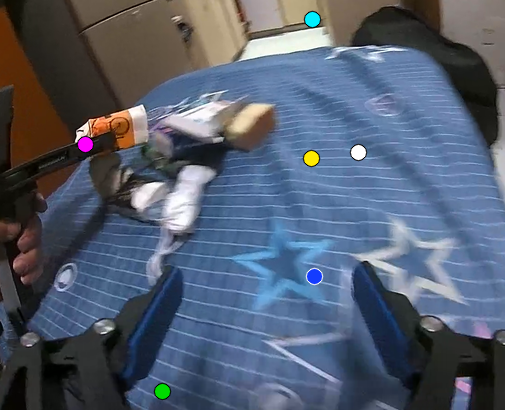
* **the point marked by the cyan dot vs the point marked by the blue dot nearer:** the point marked by the blue dot
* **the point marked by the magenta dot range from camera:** 239 mm
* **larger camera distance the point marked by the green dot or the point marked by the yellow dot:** the point marked by the yellow dot
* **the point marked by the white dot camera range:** 247 mm
